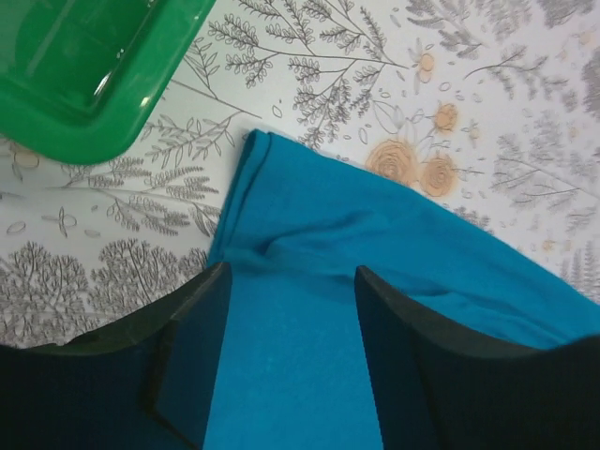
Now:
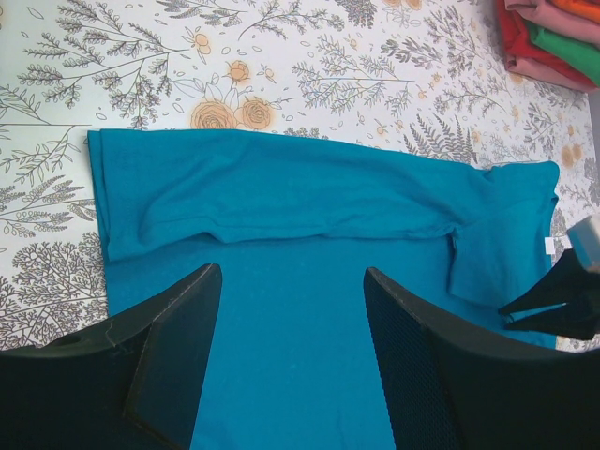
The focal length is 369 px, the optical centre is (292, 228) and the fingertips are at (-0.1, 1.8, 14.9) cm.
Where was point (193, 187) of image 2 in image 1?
[337, 241]
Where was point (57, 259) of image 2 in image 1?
[150, 267]
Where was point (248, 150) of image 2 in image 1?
[413, 220]
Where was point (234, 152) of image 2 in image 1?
[399, 217]
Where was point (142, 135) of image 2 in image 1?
[314, 160]
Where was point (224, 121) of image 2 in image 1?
[402, 172]
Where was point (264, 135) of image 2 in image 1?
[437, 208]
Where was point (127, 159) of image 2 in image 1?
[284, 184]
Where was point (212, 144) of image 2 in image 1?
[380, 199]
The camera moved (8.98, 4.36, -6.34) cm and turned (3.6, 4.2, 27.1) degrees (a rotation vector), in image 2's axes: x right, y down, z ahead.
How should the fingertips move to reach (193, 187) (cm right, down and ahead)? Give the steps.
In image 1: (337, 241)
Lens distortion: small
With the camera's turn undone = (337, 241) rotated by (-3.6, -4.2, -27.1) degrees = (317, 248)
Shift in x = 317 − 193 = 124 px
Pixels from centre = 317 − 292 = 25 px
Depth = (focal length × move right − pixels from centre × move ahead) / shift = (369 × 8.98 − 25 × (-6.34)) / 124 = (3313.62 − (-158.5)) / 124 = 3472.12 / 124 = 28.0 cm
Right of the camera = (x − centre x) × depth / focal length = (193 − 292) × 28.0 / 369 = -7.5 cm
Down from the camera = (y − centre y) × depth / focal length = (187 − 228) × 28.0 / 369 = -3.1 cm
Offset = (right, down, depth) − fingertips = (-7.5, -3.1, 28.0) − (-0.1, 1.8, 14.9) = (-7.4, -4.9, 13.1) cm
Between the fingers? no
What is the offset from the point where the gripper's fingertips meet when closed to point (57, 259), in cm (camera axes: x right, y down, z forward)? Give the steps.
In image 1: (150, 267)
Lens distortion: small
With the camera's turn undone = (150, 267) rotated by (-3.6, -4.2, -27.1) degrees = (158, 361)
Shift in y = 361 − 259 = 102 px
Pixels from centre = 361 − 228 = 133 px
Depth = (focal length × move down − pixels from centre × move ahead) / shift = (369 × 4.36 − 133 × (-6.34)) / 102 = (1608.84 − (-843.22)) / 102 = 2452.06 / 102 = 24.0 cm
Right of the camera ≈ -15.5 cm
Down from the camera ≈ 2.0 cm
Offset = (right, down, depth) − fingertips = (-15.5, 2.0, 24.0) − (-0.1, 1.8, 14.9) = (-15.4, 0.2, 9.1) cm
Between the fingers? no
